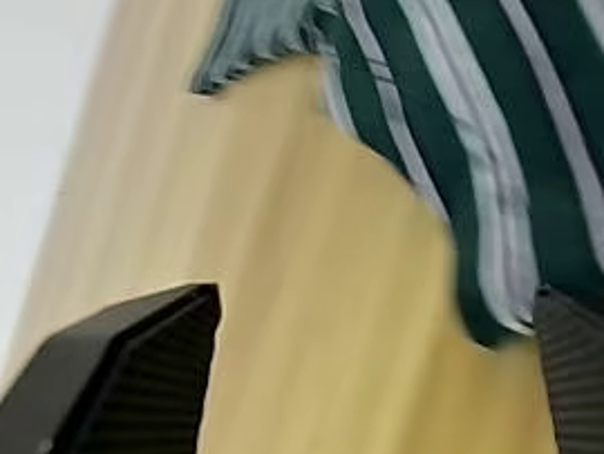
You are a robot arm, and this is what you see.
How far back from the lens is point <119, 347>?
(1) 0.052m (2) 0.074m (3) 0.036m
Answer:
2
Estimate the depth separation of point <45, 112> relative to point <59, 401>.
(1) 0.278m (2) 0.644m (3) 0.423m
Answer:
2
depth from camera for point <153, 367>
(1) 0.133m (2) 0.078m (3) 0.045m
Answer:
2
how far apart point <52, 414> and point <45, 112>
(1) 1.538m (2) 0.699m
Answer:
2
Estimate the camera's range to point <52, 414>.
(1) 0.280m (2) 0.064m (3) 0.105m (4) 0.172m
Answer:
2
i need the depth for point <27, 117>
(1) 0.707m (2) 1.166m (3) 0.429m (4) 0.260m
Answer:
1
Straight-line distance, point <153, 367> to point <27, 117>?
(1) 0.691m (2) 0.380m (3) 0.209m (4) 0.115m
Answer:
1
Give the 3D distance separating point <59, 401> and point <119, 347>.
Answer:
0.009m.
